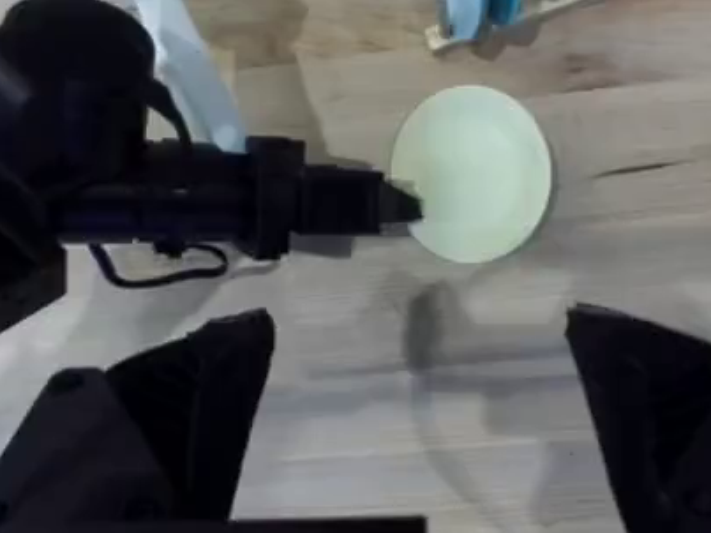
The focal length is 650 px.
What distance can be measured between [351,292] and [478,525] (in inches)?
7.18

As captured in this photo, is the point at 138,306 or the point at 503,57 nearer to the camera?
the point at 503,57

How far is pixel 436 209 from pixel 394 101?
3.29 inches

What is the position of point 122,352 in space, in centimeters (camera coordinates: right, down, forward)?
(-16.7, 6.2, 48.4)

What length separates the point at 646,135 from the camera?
0.42 metres

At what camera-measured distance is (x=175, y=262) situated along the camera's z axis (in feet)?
1.57

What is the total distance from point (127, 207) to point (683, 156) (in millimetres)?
347

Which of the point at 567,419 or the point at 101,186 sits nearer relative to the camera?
the point at 101,186

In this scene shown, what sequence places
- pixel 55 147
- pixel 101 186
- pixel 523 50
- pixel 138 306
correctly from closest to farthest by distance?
1. pixel 55 147
2. pixel 101 186
3. pixel 523 50
4. pixel 138 306

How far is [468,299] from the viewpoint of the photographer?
1.445 ft

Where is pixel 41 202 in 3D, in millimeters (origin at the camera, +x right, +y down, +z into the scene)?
(-140, -29, 304)

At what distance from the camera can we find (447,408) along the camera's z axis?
440mm

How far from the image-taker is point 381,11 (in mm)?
460

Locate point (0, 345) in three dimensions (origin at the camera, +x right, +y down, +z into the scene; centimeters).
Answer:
(-26.0, 5.8, 50.2)

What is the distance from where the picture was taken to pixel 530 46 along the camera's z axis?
0.44 m

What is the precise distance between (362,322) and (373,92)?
162 millimetres

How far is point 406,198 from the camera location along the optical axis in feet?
1.37

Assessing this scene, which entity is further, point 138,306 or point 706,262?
point 138,306

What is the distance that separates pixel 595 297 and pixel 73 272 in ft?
1.23

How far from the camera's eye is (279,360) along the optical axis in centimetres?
46.3

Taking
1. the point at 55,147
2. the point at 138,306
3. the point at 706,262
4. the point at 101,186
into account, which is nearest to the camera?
the point at 55,147

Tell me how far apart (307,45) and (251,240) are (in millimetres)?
184

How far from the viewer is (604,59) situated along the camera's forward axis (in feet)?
1.41
